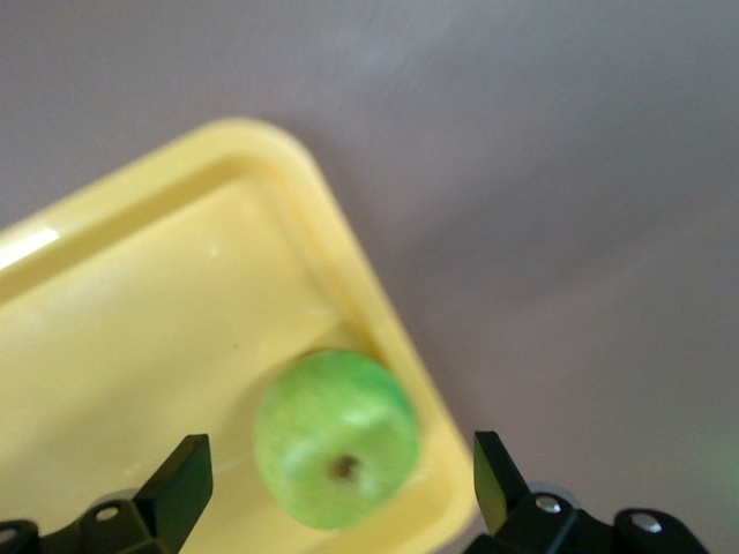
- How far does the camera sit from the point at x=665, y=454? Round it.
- 33 cm
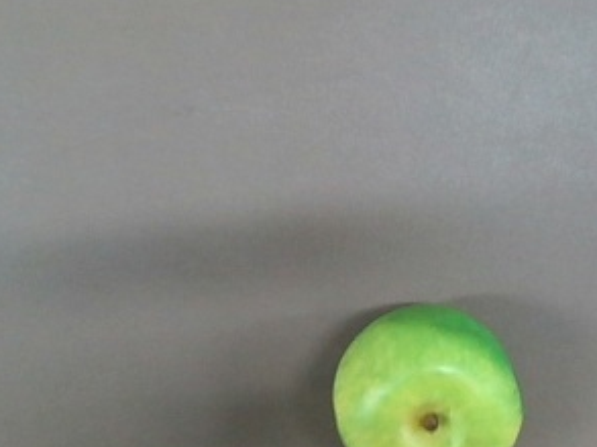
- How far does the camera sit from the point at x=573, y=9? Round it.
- 34 cm
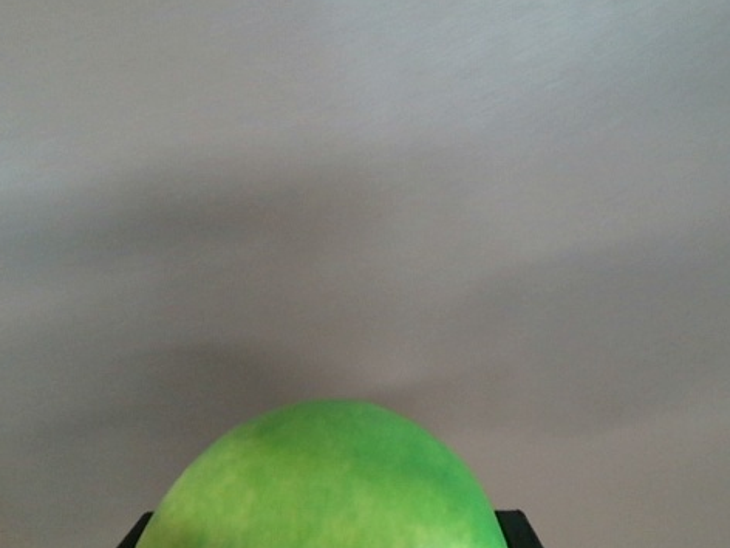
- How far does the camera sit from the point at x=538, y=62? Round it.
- 23 cm
